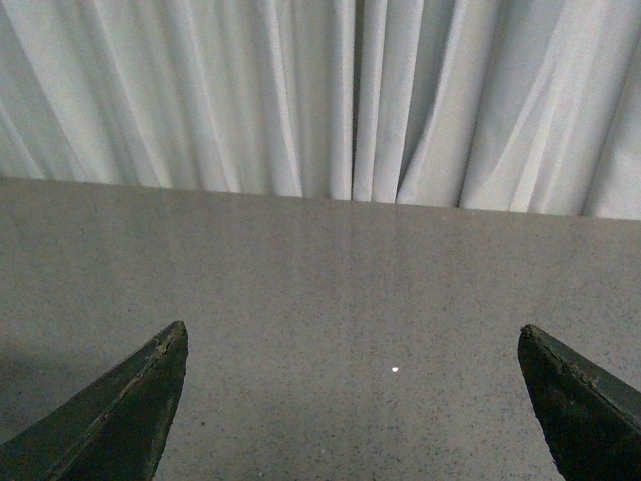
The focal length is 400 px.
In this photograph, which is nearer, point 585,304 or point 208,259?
point 585,304

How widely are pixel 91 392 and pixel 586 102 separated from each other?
658 millimetres

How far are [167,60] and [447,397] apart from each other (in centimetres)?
62.4

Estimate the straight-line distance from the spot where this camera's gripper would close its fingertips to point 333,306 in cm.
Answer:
36.8

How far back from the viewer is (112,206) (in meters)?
0.707

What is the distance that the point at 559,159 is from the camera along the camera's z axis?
585 millimetres

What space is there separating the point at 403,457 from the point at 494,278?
0.276 metres

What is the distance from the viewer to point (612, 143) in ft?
1.832

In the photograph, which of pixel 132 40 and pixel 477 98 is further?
pixel 132 40

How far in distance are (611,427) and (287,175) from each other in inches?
25.75

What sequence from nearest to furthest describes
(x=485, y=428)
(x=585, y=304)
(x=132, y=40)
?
(x=485, y=428)
(x=585, y=304)
(x=132, y=40)

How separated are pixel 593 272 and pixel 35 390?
642 mm

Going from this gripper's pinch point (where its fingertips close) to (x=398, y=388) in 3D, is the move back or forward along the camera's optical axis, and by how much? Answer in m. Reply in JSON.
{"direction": "forward", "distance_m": 0.265}

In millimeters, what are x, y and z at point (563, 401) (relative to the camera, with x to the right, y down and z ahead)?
(51, 33, 82)

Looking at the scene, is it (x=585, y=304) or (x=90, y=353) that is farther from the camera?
(x=585, y=304)

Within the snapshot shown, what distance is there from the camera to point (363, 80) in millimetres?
566

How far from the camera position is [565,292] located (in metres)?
0.475

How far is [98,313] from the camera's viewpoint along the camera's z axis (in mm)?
463

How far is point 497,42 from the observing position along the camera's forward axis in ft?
1.682

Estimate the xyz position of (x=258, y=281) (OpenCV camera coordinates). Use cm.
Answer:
(-7.9, 4.6, 51.0)

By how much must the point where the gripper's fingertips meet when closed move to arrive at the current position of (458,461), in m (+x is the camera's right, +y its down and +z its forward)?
(0.098, 0.145, 0.206)

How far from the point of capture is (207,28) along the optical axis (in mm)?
590

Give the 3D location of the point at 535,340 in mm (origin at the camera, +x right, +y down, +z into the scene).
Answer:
(50, 22, 93)

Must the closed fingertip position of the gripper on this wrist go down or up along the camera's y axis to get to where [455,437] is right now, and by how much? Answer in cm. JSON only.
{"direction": "down", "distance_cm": 13.4}

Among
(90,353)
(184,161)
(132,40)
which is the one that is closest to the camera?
(90,353)

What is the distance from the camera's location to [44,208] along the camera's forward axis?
0.704 m

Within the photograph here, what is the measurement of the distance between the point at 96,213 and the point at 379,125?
0.499m
